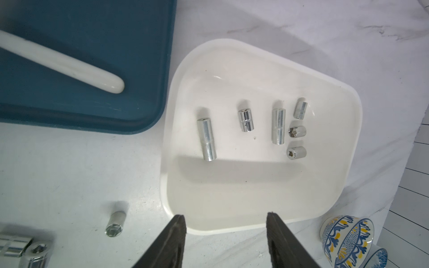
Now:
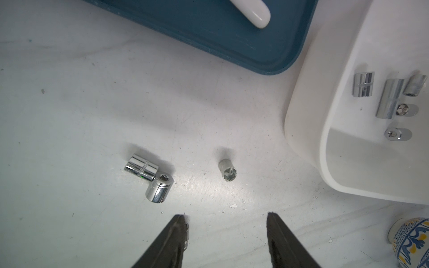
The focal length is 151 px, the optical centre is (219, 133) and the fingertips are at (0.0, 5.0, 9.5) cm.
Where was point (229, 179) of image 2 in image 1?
[115, 234]
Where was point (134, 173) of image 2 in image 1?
out of view
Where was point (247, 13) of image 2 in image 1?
[94, 85]
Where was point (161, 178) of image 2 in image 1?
[32, 251]
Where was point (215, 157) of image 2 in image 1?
[105, 212]
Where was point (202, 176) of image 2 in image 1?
[94, 233]
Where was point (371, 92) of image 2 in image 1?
[253, 127]
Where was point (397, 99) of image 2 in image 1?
[282, 126]
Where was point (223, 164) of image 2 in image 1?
[112, 218]
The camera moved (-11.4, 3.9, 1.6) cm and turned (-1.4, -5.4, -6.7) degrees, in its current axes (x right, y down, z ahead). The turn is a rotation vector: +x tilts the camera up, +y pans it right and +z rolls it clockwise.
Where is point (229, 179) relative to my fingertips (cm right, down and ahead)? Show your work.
Same point in image 1: (115, 234)
Lens distortion: small
With the camera's turn undone = (115, 234) rotated by (1.4, 5.4, 6.7) degrees = (126, 212)
Shift in x = 126 - 229 = -103 px
Pixels from centre = 126 - 219 = -93 px
Depth = (focal length * move right - pixels from centre * move ahead) / shift = (151 * (-11.4) - (-93) * 1.6) / (-103) = (-1721.4 - (-148.8)) / (-103) = -1572.6 / (-103) = 15.3 cm
Right of the camera: about 1.0 cm
Down from the camera: about 4.3 cm
From the fingertips = (right, down, depth) - fingertips = (1.0, 4.3, 15.3) - (0.0, 5.0, 9.5) = (1.0, -0.7, 5.8) cm
Would the fingertips close on that exact spot? no
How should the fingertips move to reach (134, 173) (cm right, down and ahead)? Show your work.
Same point in image 1: out of view, so can't triangulate
Estimated depth: about 13.2 cm
Right of the camera: about -7.5 cm
Down from the camera: about 3.3 cm
From the fingertips = (right, down, depth) - fingertips = (-7.5, 3.3, 13.2) - (0.0, 5.0, 9.5) = (-7.5, -1.7, 3.7) cm
Would the fingertips close on that exact spot? no
